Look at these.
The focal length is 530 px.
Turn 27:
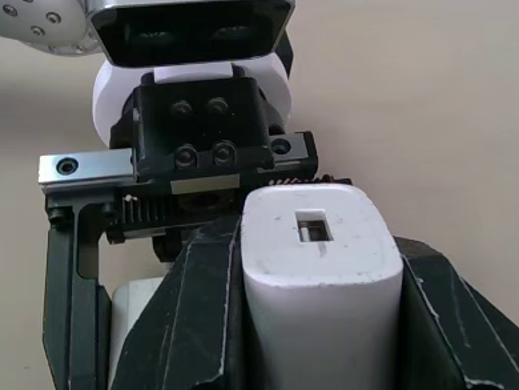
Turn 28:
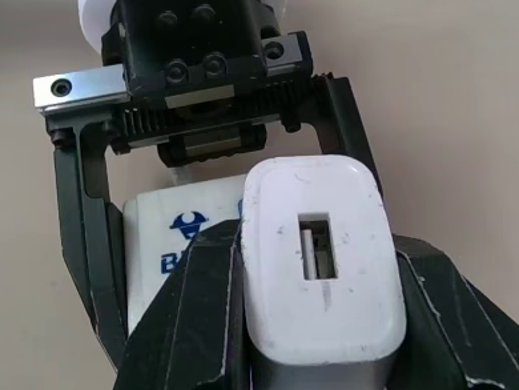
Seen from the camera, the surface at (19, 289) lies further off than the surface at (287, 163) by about nine centimetres.
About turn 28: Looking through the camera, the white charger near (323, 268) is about eight centimetres away.
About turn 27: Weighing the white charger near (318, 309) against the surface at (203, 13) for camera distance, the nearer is the white charger near (318, 309).
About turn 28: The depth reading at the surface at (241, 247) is eight centimetres.
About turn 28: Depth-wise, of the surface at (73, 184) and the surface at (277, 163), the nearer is the surface at (277, 163).
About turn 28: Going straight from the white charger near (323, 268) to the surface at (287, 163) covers two centimetres.
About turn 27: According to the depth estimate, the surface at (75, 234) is fourteen centimetres from the camera.
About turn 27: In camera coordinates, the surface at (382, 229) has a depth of eight centimetres.
